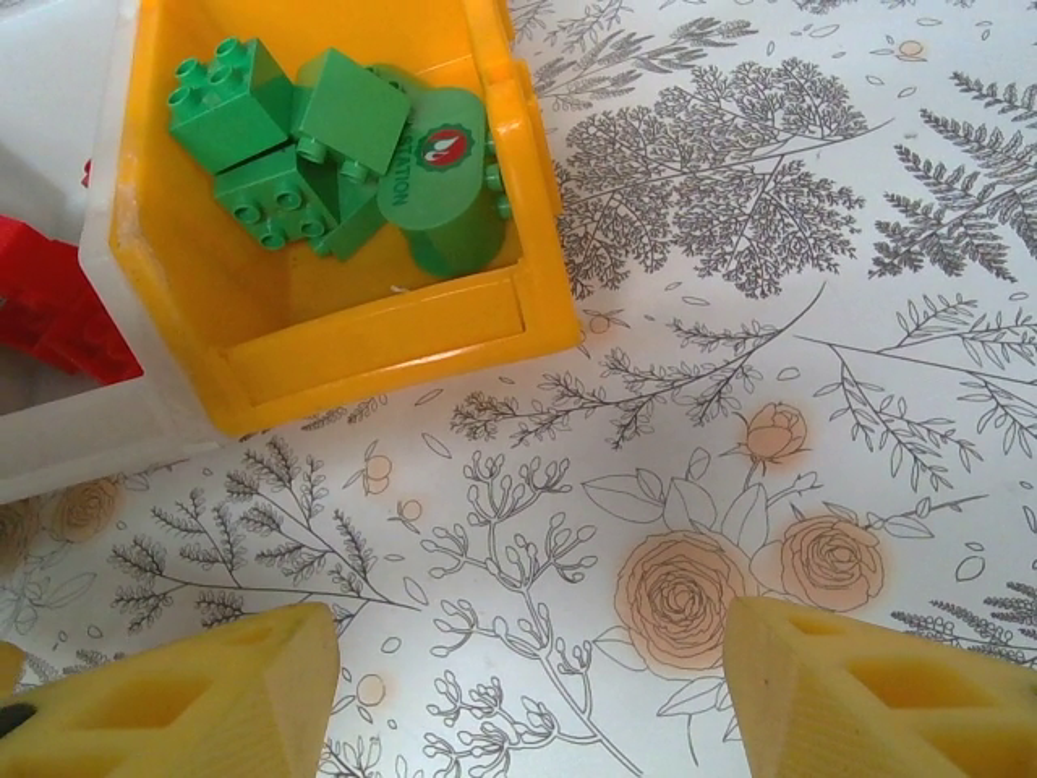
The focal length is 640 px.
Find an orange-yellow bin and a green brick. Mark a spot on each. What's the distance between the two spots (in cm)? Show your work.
Orange-yellow bin: pixel (282, 336), depth ≈ 18.8 cm
Green brick: pixel (232, 101), depth ≈ 19.1 cm
Difference across the image ≈ 7.4 cm
Depth difference = 19.1 − 18.8 = 0.3 cm
Total distance = √(difference across the image² + depth difference²) = √(7.4² + 0.3²) = 7.4 cm
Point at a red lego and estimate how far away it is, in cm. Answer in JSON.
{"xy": [55, 320], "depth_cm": 24.1}
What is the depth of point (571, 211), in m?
0.241
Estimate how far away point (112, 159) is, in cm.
18.8
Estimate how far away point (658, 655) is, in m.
0.175
